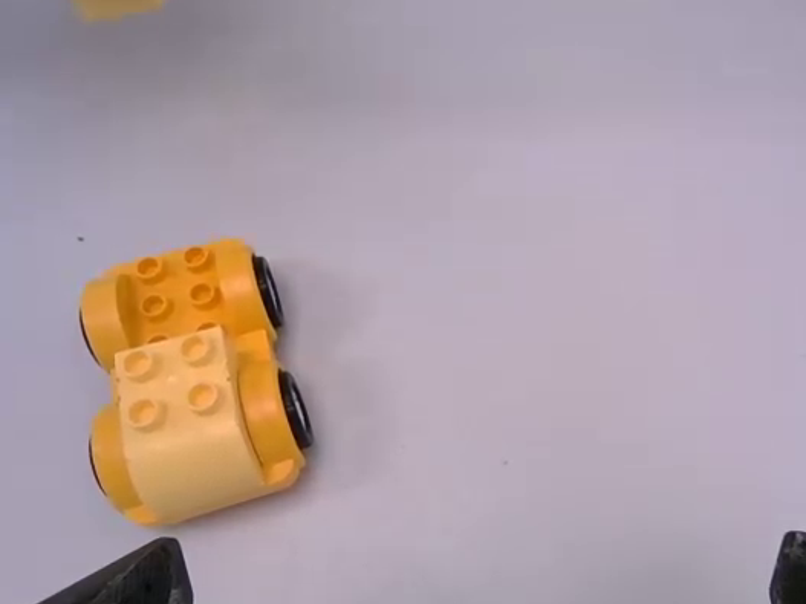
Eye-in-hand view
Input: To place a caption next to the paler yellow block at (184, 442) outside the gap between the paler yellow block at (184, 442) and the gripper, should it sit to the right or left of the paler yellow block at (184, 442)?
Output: Left
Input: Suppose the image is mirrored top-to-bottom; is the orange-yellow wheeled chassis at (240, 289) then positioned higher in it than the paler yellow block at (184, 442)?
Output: No
